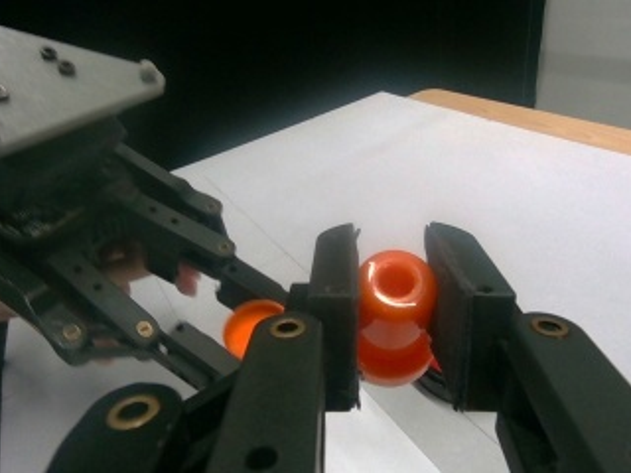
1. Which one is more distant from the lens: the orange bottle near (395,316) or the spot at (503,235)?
The spot at (503,235)
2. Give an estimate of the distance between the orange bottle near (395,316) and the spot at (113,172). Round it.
Roughly 14 centimeters
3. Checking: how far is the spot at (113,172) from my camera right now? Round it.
Roughly 18 centimeters
